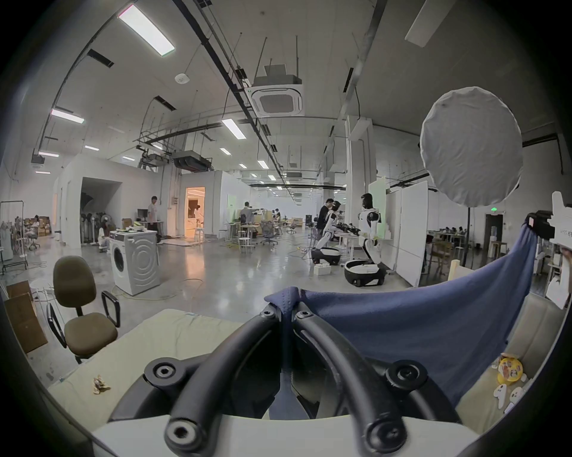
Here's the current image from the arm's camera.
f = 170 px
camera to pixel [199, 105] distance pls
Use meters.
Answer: 4.45
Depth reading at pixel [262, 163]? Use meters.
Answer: 7.10
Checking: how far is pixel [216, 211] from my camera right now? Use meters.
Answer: 6.62
